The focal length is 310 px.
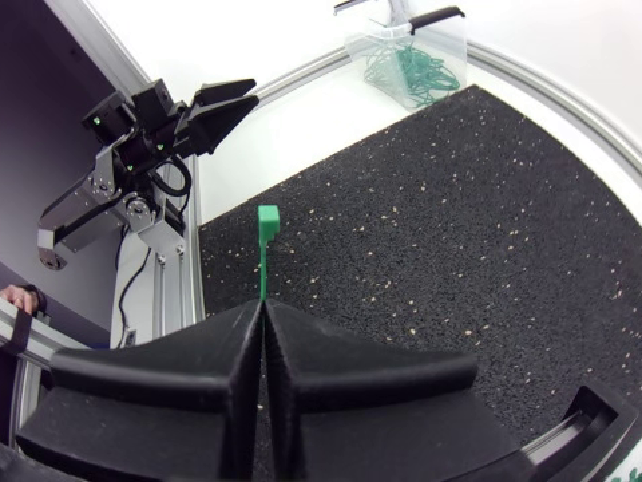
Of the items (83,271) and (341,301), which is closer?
(341,301)

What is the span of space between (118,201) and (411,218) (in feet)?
1.266

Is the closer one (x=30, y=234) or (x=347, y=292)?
(x=347, y=292)

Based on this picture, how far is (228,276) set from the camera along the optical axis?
0.420m

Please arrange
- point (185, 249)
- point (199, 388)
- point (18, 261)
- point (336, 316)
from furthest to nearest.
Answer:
point (18, 261) → point (185, 249) → point (336, 316) → point (199, 388)

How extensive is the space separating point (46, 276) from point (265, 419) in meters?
1.395

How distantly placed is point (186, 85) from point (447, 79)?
60.8cm

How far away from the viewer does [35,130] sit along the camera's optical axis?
112.8 cm

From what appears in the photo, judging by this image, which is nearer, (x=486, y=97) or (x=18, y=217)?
(x=486, y=97)

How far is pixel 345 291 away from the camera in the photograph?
0.348m

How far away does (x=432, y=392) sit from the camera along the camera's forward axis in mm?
43

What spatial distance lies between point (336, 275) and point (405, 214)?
0.117 meters

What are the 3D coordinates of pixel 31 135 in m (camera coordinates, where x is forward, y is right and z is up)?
(1.089, -1.665, 0.614)

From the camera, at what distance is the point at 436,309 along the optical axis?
0.299 metres

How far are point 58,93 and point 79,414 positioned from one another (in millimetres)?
2582

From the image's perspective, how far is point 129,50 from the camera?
51.2 centimetres

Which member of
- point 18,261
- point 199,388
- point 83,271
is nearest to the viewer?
point 199,388

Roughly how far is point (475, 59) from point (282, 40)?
0.476 m

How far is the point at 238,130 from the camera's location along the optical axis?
691 mm

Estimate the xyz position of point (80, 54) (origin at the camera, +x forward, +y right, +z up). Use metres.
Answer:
(1.608, -1.970, 1.611)

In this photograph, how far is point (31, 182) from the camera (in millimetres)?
1035

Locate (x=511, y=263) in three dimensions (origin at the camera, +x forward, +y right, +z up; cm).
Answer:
(29.3, 21.6, -2.7)

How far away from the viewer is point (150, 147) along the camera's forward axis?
32.7cm
